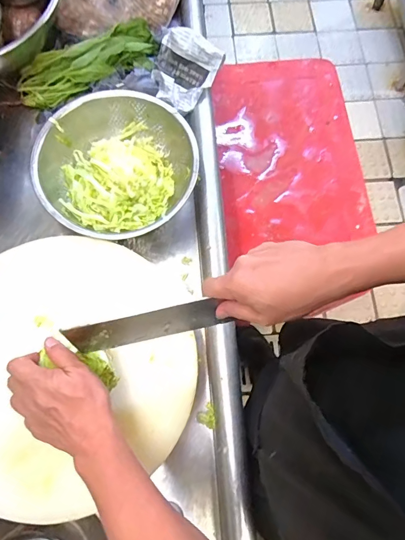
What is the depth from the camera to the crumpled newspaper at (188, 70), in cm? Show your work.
Edge pixels: (201, 34), (158, 98)
True span parallel to the image plane ≈ 13.8 cm
Apparent span = √((201 − 158)² + (98 − 34)²) = 77 px
Focal length ≈ 380 px
Depth = focal length × true span ÷ apparent span = 380 × 13.8 ÷ 77 = 68.1 cm
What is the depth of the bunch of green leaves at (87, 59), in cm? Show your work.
Edge pixels: (17, 92), (152, 34)
True span parallel to the image plane ≈ 27.2 cm
Apparent span = √((152 − 17)² + (92 − 34)²) = 147 px
Depth = focal length × true span ÷ apparent span = 380 × 27.2 ÷ 147 = 70.3 cm
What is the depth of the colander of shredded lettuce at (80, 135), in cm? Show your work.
Edge pixels: (30, 165), (199, 165)
True span parallel to the image plane ≈ 28.1 cm
Apparent span = 199 − 30 = 169 px
Depth = focal length × true span ÷ apparent span = 380 × 28.1 ÷ 169 = 63.2 cm
